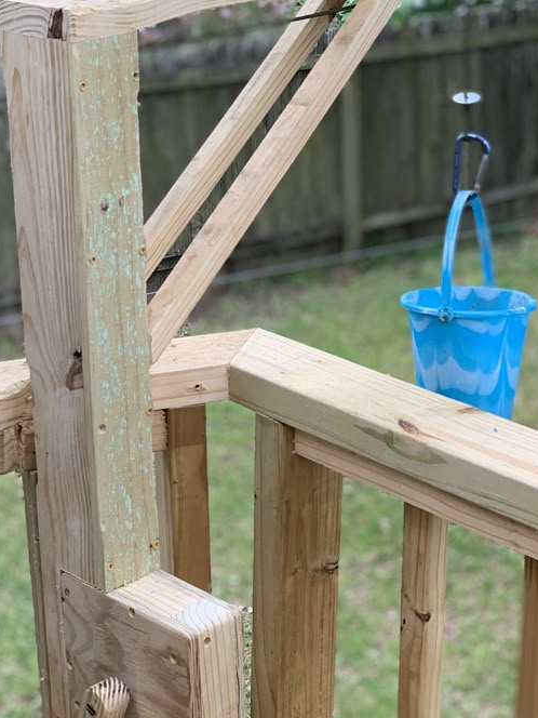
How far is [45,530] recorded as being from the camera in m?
1.20

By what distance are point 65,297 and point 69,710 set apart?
467 millimetres

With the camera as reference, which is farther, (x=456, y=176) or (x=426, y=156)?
(x=426, y=156)

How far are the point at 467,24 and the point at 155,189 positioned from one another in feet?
7.28

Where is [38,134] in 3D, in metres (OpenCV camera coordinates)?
(-0.20, -0.19, 1.01)

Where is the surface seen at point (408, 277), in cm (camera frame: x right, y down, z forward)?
(77, -45, 666)

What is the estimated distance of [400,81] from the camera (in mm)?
6984

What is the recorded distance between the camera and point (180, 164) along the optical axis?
631 centimetres

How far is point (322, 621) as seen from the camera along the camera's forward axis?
1.33 m

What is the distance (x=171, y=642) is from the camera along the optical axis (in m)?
1.09

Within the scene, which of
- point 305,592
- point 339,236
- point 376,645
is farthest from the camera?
point 339,236

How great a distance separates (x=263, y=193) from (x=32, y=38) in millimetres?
283

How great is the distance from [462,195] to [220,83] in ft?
17.2

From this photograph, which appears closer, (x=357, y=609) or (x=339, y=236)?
(x=357, y=609)

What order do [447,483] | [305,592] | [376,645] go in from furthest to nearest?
[376,645] > [305,592] > [447,483]

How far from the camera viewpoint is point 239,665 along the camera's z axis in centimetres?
113

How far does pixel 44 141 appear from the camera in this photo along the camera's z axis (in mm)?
1007

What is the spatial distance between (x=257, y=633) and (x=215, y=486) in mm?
3089

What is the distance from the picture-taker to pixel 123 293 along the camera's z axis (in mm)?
1058

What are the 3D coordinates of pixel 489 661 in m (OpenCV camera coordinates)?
(0.66, 0.90, 3.59)

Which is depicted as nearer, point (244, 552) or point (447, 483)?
point (447, 483)

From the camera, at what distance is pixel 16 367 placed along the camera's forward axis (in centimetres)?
123

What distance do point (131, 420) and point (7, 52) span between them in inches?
13.6
